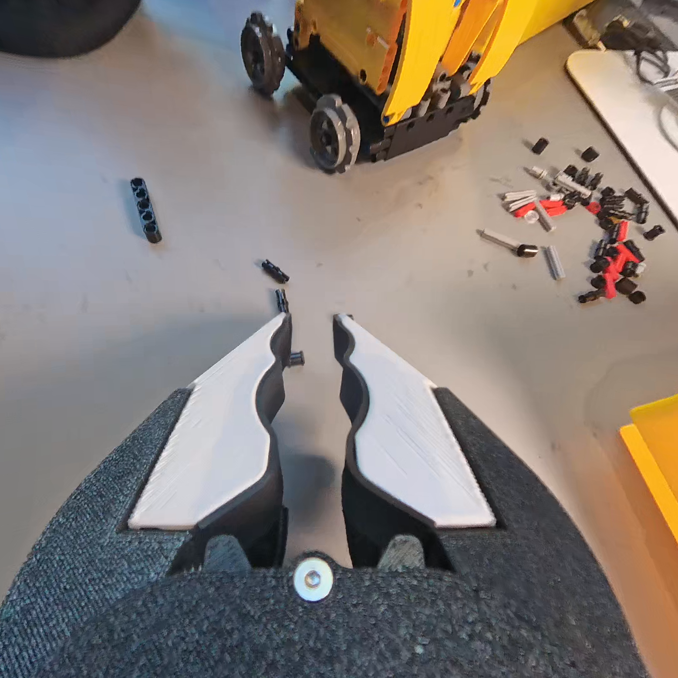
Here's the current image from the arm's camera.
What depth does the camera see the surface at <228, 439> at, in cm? 8 cm
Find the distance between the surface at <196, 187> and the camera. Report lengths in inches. 8 in
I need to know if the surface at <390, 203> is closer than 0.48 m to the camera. Yes
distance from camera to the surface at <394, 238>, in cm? 21 cm
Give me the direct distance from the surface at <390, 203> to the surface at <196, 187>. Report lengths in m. 0.12 m
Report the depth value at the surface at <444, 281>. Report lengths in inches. 8 in
